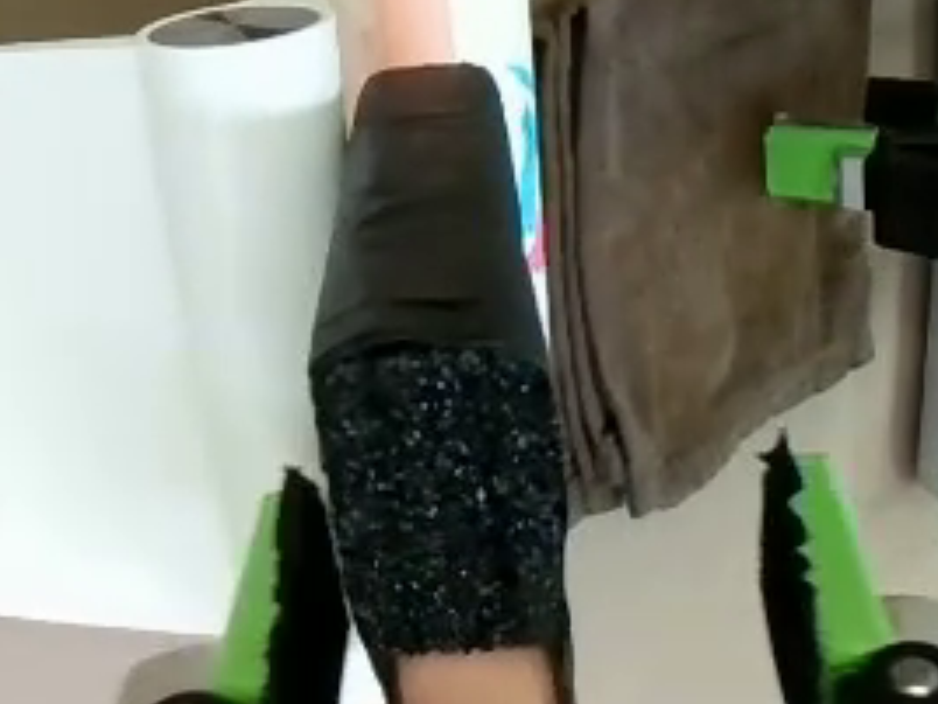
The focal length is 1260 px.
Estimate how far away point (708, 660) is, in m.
0.466
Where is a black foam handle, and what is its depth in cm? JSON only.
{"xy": [428, 257], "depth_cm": 11.4}
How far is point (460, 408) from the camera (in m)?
0.101
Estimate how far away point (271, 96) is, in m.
0.153
